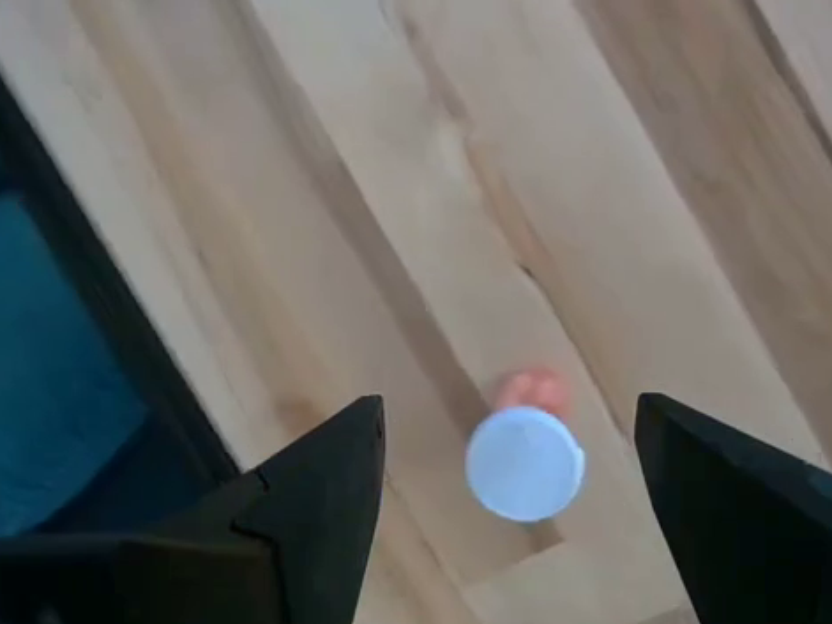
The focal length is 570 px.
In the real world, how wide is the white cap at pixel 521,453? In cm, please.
2.7 cm
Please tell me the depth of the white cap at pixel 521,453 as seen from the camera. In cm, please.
13.4 cm
